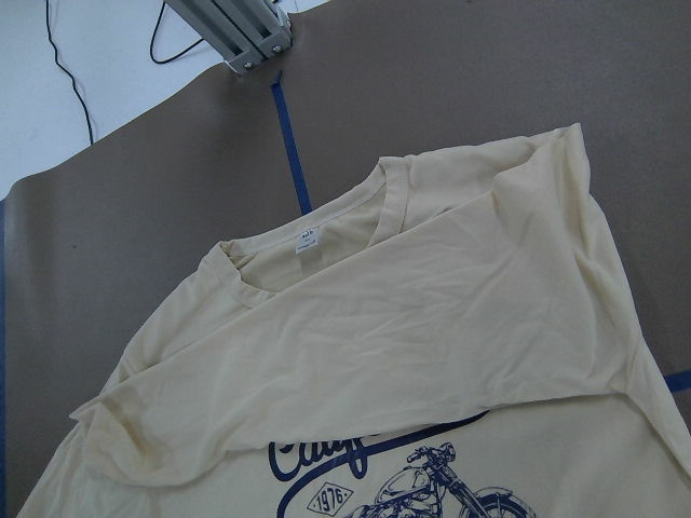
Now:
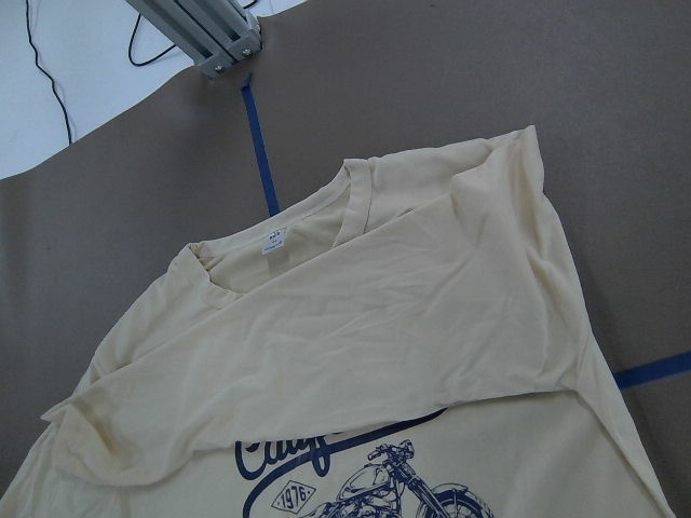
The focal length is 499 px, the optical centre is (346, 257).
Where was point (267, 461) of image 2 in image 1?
[301, 462]
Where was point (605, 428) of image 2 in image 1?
[656, 433]
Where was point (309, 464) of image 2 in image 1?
[345, 466]
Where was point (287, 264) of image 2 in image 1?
[321, 264]
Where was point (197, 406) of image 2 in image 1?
[229, 406]
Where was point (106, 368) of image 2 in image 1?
[135, 367]
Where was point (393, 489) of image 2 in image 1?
[433, 492]
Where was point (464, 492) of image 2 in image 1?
[508, 496]
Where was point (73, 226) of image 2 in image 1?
[100, 224]
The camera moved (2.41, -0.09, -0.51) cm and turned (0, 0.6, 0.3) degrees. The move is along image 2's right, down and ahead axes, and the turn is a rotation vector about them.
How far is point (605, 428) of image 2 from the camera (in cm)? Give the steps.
Match in image 1: (656, 433)
Lens distortion: small
Without the rotation = (656, 433) rotated by (0, -0.6, -0.3) degrees = (650, 430)
Disparity in x = 650 − 605 = 45 px
Pixels from centre = 650 − 346 = 304 px
Depth = (focal length × move right − pixels from centre × move ahead) ÷ disparity = (499 × 2.41 − 304 × (-0.51)) ÷ 45 = (1202.59 − (-155.04)) ÷ 45 = 1357.63 ÷ 45 = 30.2 cm
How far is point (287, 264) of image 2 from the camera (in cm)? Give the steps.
Match in image 1: (321, 264)
Lens distortion: small
Without the rotation = (321, 264) rotated by (0, -0.6, -0.3) degrees = (316, 264)
Disparity in x = 316 − 287 = 29 px
Pixels from centre = 316 − 346 = -30 px
Depth = (focal length × move right − pixels from centre × move ahead) ÷ disparity = (499 × 2.41 − (-30) × (-0.51)) ÷ 29 = (1202.59 − 15.3) ÷ 29 = 1187.29 ÷ 29 = 40.9 cm
